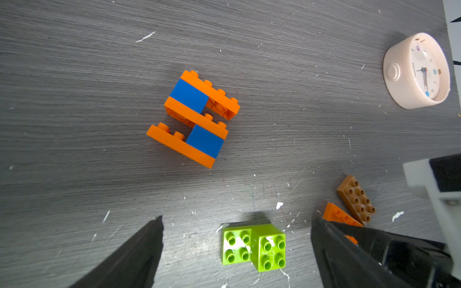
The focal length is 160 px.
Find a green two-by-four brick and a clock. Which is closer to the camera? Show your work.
Green two-by-four brick: pixel (255, 243), depth ≈ 16.8 cm
Clock: pixel (415, 64), depth ≈ 28.6 cm
Comparison: 16.8 < 28.6
Answer: green two-by-four brick
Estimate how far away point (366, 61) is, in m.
0.295
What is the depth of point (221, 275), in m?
0.175
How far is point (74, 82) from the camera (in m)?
0.151
